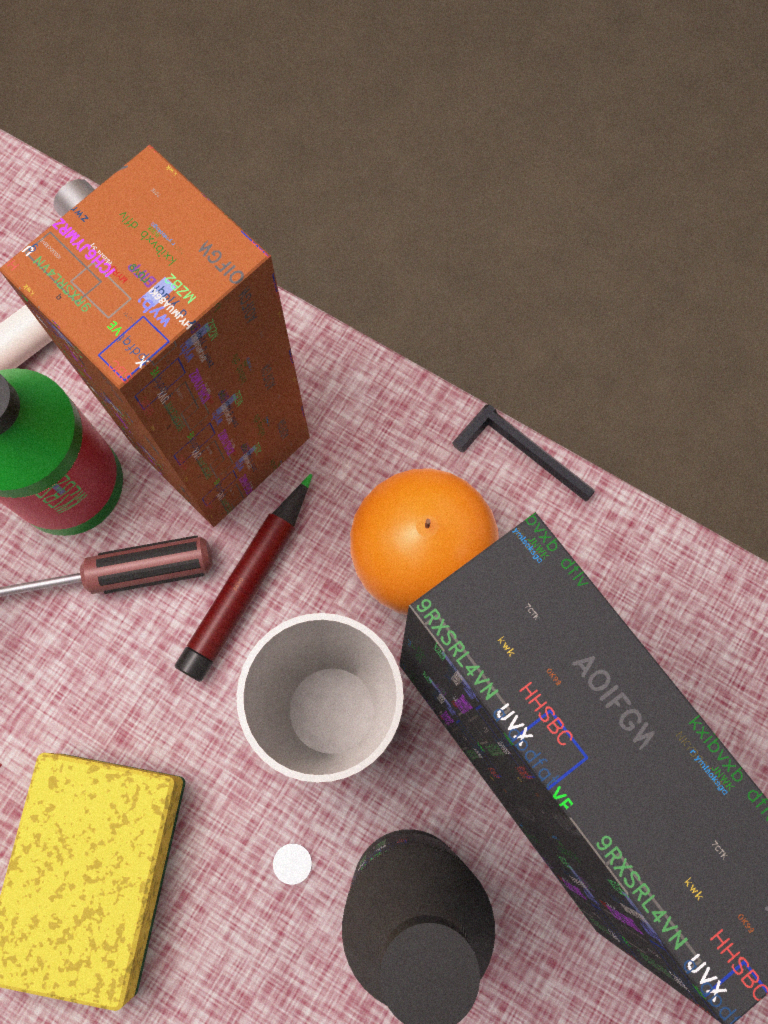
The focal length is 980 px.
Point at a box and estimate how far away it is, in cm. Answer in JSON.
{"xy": [171, 330], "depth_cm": 36.7}
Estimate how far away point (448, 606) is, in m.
0.351
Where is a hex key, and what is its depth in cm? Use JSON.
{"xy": [522, 444], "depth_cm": 57.2}
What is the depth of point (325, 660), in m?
0.522
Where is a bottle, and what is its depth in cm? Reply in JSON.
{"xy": [418, 928], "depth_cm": 29.7}
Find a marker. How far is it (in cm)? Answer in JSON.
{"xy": [241, 586], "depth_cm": 54.0}
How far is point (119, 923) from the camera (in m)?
0.481
